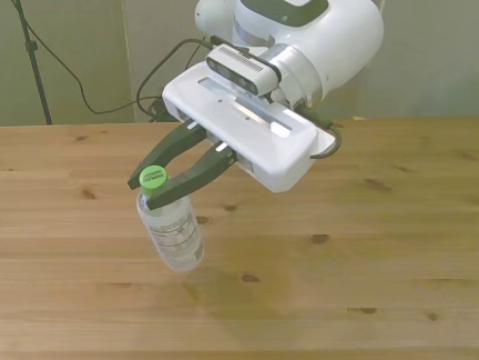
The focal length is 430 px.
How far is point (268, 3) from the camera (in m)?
0.488
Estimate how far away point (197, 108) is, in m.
0.487
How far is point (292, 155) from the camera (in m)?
0.409
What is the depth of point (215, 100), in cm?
48.8
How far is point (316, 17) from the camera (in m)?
0.487
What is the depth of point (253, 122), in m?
0.450
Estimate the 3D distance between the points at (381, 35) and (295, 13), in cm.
10.8
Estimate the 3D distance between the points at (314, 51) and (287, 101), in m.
0.067
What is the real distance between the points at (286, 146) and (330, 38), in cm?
14.5
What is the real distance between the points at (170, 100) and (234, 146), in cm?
11.5
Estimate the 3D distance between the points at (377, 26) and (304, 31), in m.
0.086
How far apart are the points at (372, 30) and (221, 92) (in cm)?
18.2
